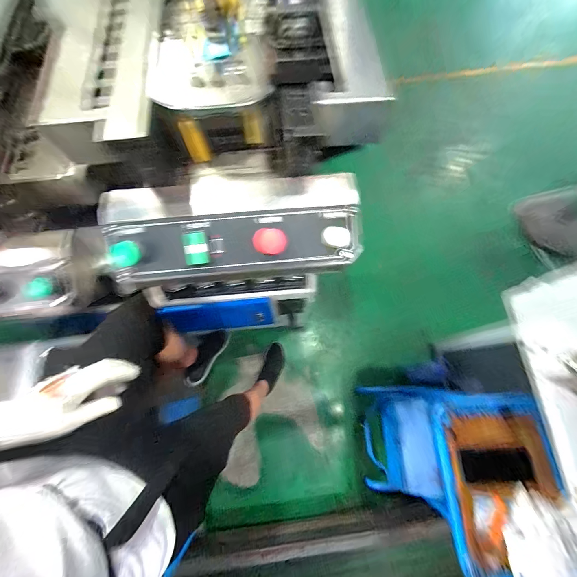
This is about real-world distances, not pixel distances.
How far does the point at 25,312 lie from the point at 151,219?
352 mm

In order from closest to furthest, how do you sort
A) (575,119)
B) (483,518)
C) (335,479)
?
(483,518) → (335,479) → (575,119)

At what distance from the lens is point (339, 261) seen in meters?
0.45

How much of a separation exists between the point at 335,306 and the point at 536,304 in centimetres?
90.3

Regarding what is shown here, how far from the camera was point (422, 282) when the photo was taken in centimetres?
123.6

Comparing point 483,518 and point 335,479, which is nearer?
point 483,518

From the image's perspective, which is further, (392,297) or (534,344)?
(392,297)

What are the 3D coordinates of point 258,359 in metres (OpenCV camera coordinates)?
(-0.145, 0.342, 1.250)

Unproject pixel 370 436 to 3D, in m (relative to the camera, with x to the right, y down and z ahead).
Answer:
(0.348, 0.629, 1.097)

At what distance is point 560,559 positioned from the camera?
0.51 m

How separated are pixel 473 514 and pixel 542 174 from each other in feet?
6.90

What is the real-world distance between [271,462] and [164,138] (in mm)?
1249

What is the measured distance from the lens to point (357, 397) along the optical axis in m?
1.15

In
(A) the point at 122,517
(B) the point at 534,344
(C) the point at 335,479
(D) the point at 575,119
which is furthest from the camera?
(D) the point at 575,119

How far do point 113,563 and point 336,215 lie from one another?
607 millimetres

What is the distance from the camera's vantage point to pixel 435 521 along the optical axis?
864mm

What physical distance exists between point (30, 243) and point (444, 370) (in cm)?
135.0

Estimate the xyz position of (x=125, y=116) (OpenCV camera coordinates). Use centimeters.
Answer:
(-24.1, -25.3, 38.1)

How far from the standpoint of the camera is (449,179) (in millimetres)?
1598

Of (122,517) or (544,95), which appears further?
(544,95)

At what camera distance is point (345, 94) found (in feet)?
1.27

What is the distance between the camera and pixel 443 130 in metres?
1.69

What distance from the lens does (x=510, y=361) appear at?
92.4cm
